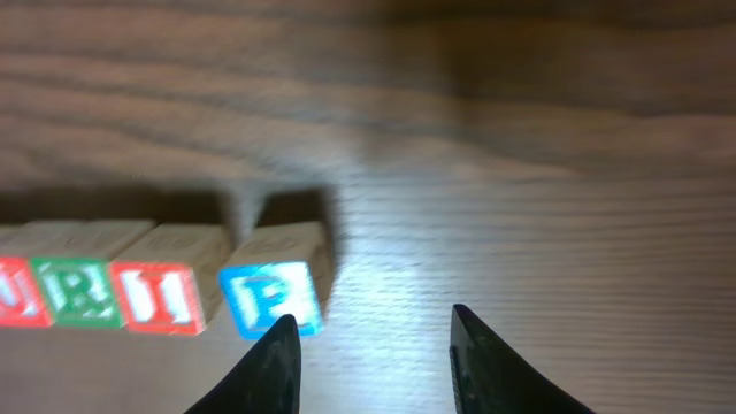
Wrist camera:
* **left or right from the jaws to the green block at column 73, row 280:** Left.
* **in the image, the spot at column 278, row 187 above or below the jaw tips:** Above.
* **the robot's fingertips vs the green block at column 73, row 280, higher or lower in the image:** Lower.
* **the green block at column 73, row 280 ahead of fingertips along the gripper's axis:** 4 cm.
